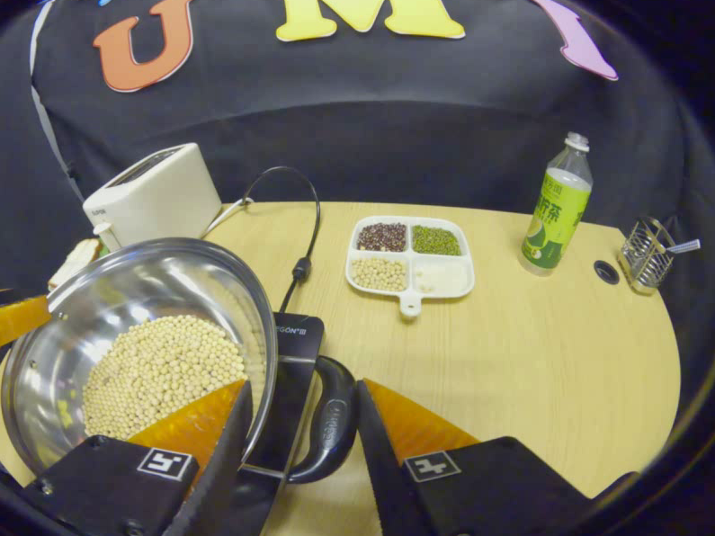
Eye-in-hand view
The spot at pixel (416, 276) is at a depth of 35.1 centimeters.
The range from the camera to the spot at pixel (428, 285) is 33.9 centimeters.
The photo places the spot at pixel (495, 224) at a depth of 44.7 centimeters.
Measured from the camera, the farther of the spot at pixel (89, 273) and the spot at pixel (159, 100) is the spot at pixel (159, 100).
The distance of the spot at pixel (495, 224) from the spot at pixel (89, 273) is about 55.1 centimeters.
